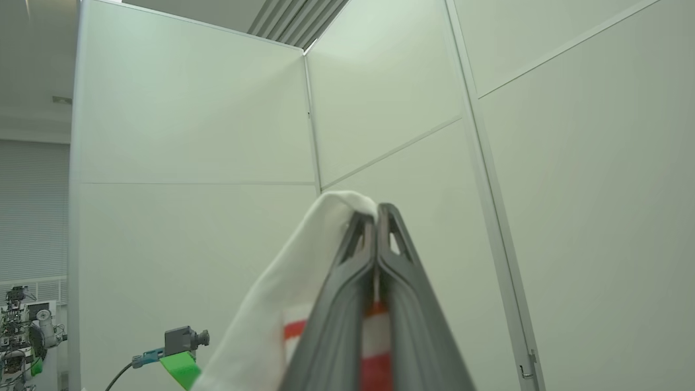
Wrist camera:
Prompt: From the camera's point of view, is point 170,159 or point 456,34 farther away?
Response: point 170,159

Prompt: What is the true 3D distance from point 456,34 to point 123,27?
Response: about 41.1 inches

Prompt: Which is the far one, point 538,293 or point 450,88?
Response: point 450,88

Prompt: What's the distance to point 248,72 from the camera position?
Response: about 55.3 inches

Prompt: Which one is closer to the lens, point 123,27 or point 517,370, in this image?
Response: point 517,370

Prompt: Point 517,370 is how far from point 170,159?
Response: about 50.5 inches

